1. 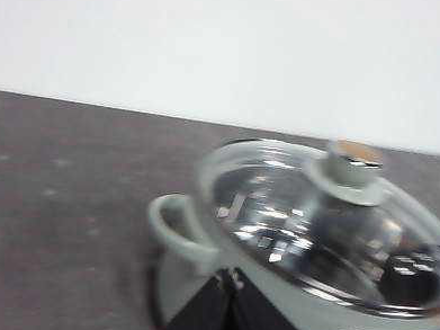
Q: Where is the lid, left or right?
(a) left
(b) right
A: b
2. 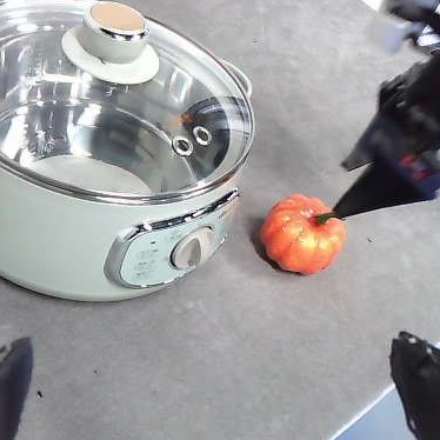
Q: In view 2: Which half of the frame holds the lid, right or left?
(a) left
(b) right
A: a
